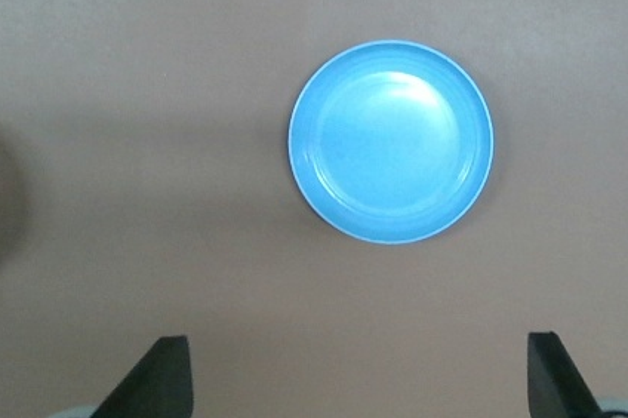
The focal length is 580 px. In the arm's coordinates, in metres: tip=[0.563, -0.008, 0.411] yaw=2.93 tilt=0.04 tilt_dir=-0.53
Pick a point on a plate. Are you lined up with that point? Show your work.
Plate: at (391, 126)
Where the gripper would land: (397, 153)
Error right in the picture ≈ -0.006 m
Error up in the picture ≈ 0.026 m
Picture right, in the arm's axes = (cos(yaw), sin(yaw)) = (cos(2.93), sin(2.93)) = (-0.978, 0.210)
Picture up, in the arm's axes = (-sin(yaw), cos(yaw)) = (-0.210, -0.978)
Move = error right × picture right + error up × picture up = -0.006 × (-0.978, 0.210) + 0.026 × (-0.210, -0.978) = (0.000, -0.027) m
New position = tip + move = (0.563, -0.008) + (0.000, -0.027) = (0.563, -0.035) m
Length of the move = √(0.000² + (-0.027)²) = 0.027 m
Lined up (within 0.02 m)? 0.027 ≥ 0.02, so no
